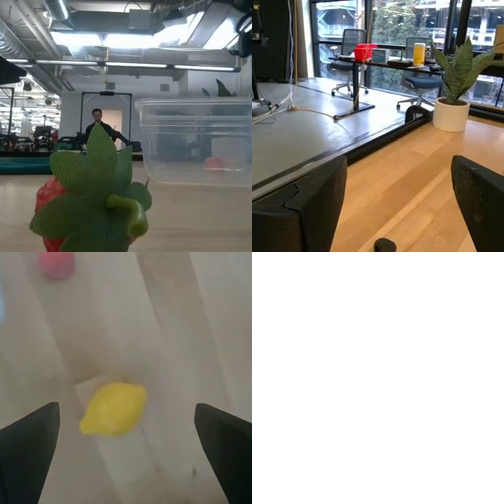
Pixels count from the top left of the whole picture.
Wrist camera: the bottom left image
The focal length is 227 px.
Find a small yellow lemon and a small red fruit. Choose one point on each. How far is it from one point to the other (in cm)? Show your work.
Small yellow lemon: at (114, 407), depth ≈ 17.5 cm
Small red fruit: at (56, 264), depth ≈ 18.3 cm
Difference across the image ≈ 12.5 cm
Depth difference = 18.3 - 17.5 = 0.8 cm
Total distance = sqrt(difference across the image^2 + depth difference^2) = sqrt(12.5^2 + 0.8^2) = 12.5 cm
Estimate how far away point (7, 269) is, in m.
0.185
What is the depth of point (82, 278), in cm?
19.4
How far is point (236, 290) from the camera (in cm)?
21.2
